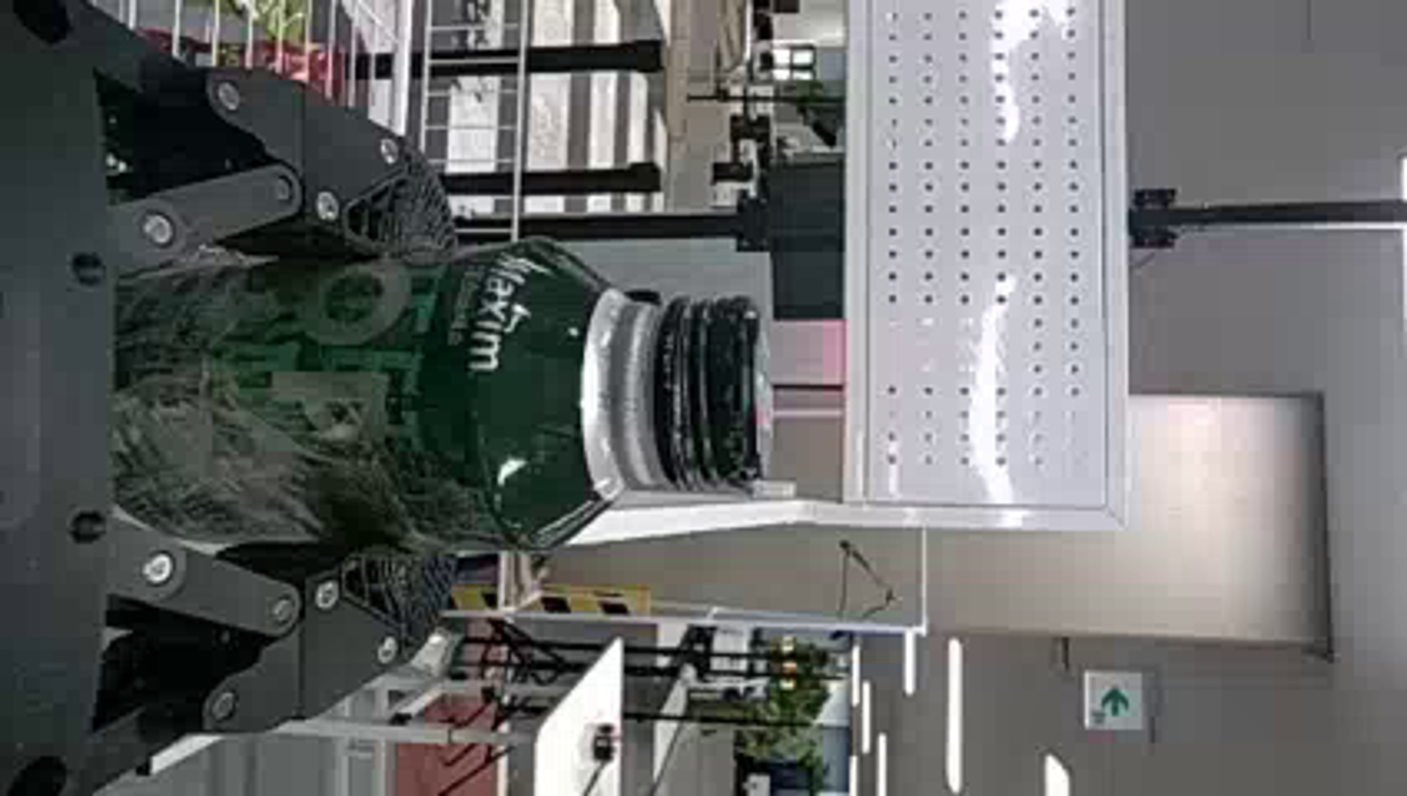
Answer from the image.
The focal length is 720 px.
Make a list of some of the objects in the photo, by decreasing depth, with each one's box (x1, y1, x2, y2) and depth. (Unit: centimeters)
- green exit sign: [1082, 670, 1148, 733], 275.8 cm
- white table: [534, 640, 624, 796], 133.2 cm
- white perforated metal panel: [846, 0, 1128, 527], 50.2 cm

